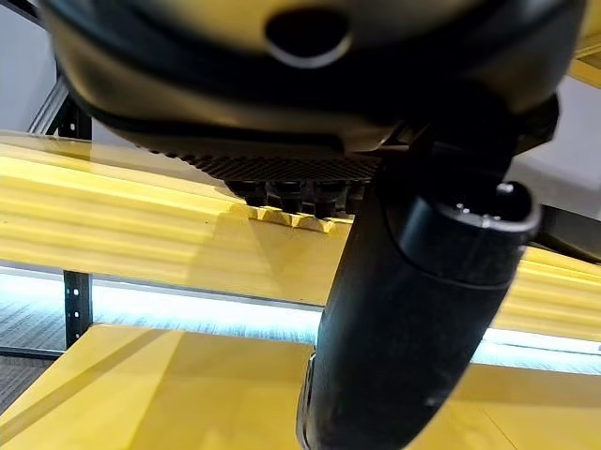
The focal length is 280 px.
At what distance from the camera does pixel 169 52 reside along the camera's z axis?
47 mm

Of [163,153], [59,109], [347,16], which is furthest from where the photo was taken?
[59,109]

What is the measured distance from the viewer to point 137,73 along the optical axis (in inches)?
1.90

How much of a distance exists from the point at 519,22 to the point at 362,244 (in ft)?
0.156

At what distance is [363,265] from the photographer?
0.068 m

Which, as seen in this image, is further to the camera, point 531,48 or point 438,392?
point 438,392

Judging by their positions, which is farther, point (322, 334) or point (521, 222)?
point (322, 334)

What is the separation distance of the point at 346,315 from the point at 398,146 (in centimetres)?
4.3

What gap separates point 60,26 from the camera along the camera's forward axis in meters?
0.041

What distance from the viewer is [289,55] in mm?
48

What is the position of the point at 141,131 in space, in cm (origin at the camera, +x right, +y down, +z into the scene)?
(-3.5, -2.1, 5.7)

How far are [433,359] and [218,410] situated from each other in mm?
455

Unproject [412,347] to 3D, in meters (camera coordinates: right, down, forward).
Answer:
(0.023, 0.026, 0.067)

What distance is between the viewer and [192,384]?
1.513 feet

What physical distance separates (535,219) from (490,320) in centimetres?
2.4

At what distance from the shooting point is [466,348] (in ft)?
0.215

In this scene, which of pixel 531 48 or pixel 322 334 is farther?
pixel 322 334

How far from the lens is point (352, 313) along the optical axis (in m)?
0.071

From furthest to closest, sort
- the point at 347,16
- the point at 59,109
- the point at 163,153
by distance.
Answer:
the point at 59,109, the point at 163,153, the point at 347,16

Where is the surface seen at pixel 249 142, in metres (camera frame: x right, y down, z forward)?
(-0.014, -0.020, 0.060)

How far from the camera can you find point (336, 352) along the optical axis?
0.248 feet

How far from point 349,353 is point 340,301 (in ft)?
0.044
